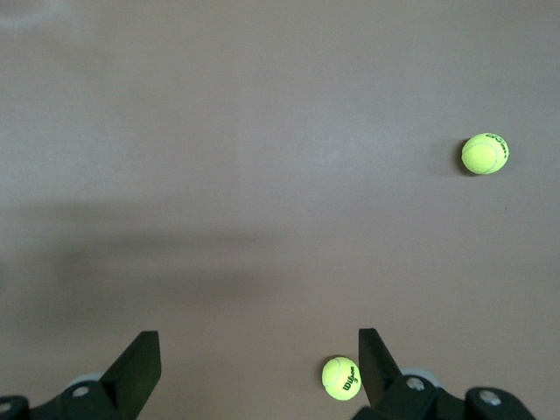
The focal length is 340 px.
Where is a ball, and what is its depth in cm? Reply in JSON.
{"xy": [485, 157], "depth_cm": 52.6}
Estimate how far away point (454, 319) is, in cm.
60.9
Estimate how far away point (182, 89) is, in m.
0.58
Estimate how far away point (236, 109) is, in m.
0.58
